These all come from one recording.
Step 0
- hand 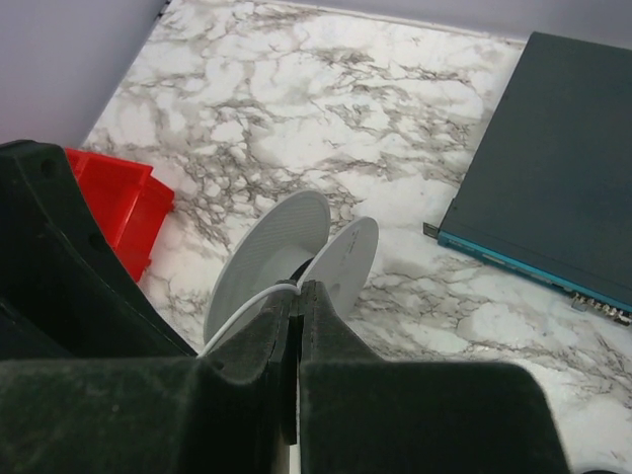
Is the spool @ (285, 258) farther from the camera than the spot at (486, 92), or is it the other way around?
the spot at (486, 92)
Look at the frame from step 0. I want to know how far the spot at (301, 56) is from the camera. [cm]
62.9 cm
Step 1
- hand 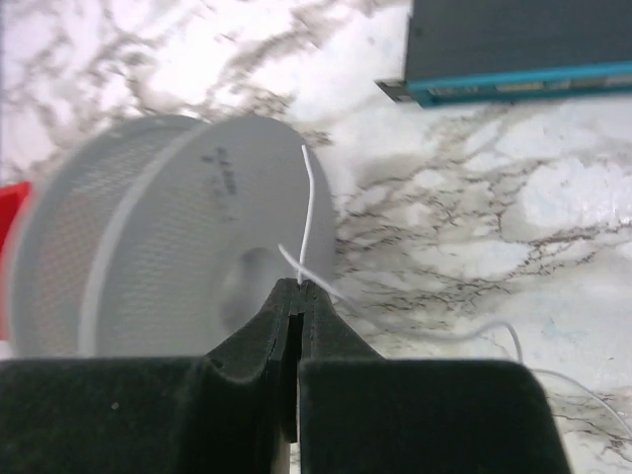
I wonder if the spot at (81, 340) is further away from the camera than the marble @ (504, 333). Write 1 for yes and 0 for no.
0
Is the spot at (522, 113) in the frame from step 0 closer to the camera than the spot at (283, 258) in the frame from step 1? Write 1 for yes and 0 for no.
0
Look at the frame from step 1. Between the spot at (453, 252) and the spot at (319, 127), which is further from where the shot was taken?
the spot at (319, 127)
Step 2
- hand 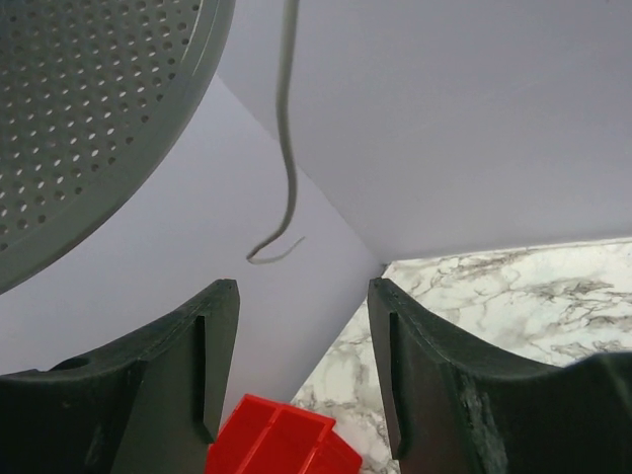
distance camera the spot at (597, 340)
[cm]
41.1 cm
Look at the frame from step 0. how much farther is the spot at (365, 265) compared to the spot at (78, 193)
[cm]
27.5 cm
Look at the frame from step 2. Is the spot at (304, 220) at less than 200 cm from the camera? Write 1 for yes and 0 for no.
1
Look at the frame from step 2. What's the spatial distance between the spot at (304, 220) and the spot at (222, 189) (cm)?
18.1 cm
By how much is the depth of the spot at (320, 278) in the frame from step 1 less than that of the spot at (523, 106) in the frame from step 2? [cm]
16.0 cm
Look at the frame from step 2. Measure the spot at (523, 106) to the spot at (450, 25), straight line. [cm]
12.6 cm
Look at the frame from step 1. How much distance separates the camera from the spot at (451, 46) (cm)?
23.3 cm
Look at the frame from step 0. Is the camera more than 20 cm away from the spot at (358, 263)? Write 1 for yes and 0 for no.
1
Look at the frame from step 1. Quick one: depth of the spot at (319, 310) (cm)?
10.8 cm
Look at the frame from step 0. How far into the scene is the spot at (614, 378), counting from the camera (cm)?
39.7 cm
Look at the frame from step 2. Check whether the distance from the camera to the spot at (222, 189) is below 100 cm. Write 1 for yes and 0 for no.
1
